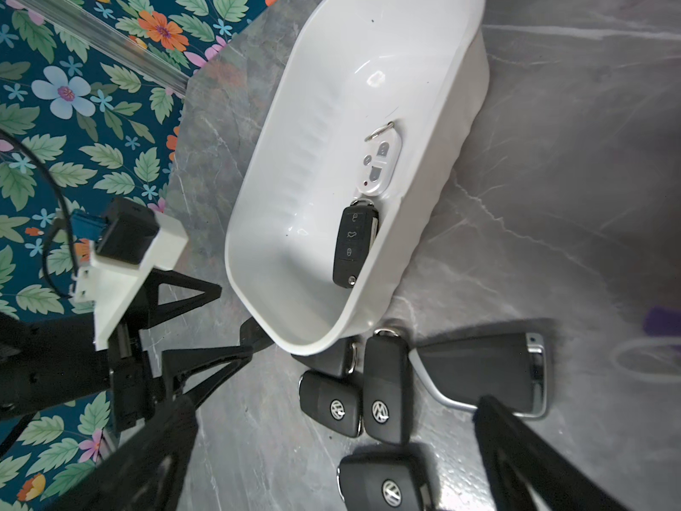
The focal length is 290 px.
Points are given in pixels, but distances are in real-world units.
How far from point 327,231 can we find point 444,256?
4.23 inches

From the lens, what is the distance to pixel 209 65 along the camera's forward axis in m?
0.530

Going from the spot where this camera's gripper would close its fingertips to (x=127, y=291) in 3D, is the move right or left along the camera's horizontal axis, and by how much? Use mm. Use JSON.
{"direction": "left", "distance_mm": 127}

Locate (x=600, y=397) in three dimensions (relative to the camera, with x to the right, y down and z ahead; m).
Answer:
(0.124, 0.063, 0.146)

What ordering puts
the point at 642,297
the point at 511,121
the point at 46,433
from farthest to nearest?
the point at 46,433, the point at 511,121, the point at 642,297

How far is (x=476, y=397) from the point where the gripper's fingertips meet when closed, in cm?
10.9

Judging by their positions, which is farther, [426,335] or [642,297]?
[426,335]

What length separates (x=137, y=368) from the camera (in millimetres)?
186

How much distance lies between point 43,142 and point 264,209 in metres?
0.560

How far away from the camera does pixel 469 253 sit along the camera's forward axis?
191 millimetres

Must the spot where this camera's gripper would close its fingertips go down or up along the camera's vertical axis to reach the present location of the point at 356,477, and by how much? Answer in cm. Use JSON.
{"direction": "down", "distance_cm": 9.0}

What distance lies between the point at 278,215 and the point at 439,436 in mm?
202

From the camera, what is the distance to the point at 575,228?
16.1 cm

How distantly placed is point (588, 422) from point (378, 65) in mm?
267

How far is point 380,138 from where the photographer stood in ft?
0.757

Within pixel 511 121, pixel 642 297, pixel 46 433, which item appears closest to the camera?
pixel 642 297

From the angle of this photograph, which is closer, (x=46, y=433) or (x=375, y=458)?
(x=375, y=458)

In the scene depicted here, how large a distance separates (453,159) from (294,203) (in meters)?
0.141

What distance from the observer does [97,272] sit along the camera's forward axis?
0.178m

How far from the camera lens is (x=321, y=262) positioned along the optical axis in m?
0.262

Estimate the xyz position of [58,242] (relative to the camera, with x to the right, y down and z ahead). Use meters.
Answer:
(-0.546, -0.024, 0.521)

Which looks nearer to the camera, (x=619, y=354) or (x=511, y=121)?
(x=619, y=354)

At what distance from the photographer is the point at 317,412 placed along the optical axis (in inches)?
8.81

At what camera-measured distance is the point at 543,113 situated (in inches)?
6.98

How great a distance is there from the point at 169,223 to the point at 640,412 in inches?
10.12

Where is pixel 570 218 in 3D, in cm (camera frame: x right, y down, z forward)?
(12.4, -1.9, 16.3)

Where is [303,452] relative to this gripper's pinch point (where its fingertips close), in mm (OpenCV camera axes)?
(-27, 108, 151)
